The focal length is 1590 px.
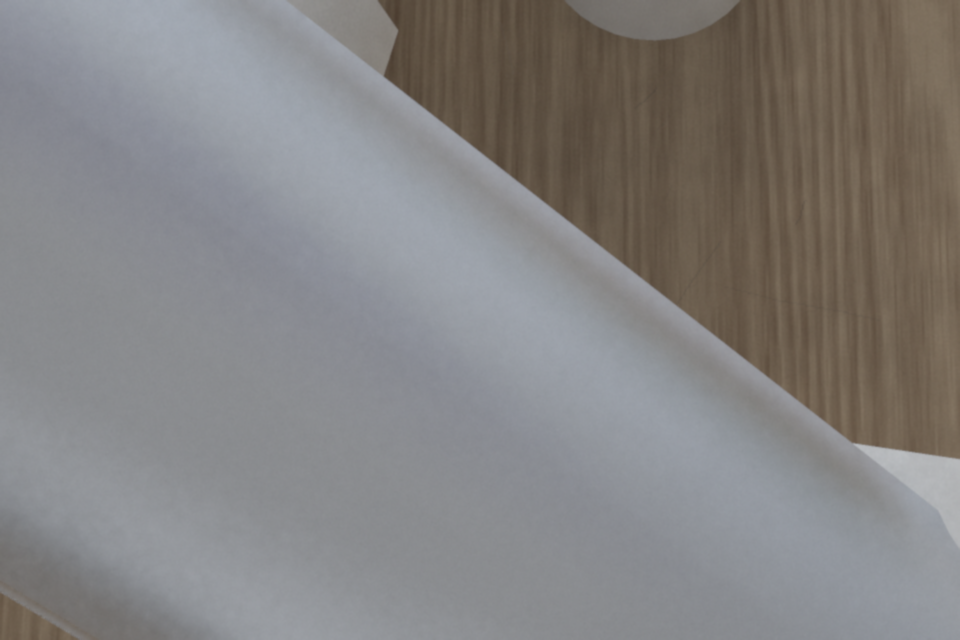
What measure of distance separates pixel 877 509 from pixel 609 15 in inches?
14.10

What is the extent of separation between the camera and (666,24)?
513 millimetres

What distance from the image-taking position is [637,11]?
1.650 ft

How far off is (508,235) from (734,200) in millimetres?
371

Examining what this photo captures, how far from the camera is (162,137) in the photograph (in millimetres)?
138

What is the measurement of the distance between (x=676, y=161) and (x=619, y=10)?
53 mm

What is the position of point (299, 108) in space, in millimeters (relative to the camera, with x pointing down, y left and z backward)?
(-20, 17, -147)

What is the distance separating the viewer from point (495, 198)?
162mm

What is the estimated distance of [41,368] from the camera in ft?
0.448

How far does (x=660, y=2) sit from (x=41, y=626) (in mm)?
275

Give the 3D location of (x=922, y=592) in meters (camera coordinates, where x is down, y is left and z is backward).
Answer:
(0.030, -0.048, -0.173)

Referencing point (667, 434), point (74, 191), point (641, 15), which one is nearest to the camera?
point (74, 191)

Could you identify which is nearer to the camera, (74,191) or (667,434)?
(74,191)

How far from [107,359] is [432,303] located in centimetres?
3.1

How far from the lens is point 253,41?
14.9 centimetres

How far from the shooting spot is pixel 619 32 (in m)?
0.526

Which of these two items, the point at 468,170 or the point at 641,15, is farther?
the point at 641,15

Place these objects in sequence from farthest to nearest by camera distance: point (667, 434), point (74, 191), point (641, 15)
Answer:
point (641, 15)
point (667, 434)
point (74, 191)

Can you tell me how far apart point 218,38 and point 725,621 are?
0.246ft

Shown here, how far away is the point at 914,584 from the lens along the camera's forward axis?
6.80 inches

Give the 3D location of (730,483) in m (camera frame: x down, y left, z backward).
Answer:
(0.017, -0.026, -0.162)

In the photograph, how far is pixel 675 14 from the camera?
50.4cm
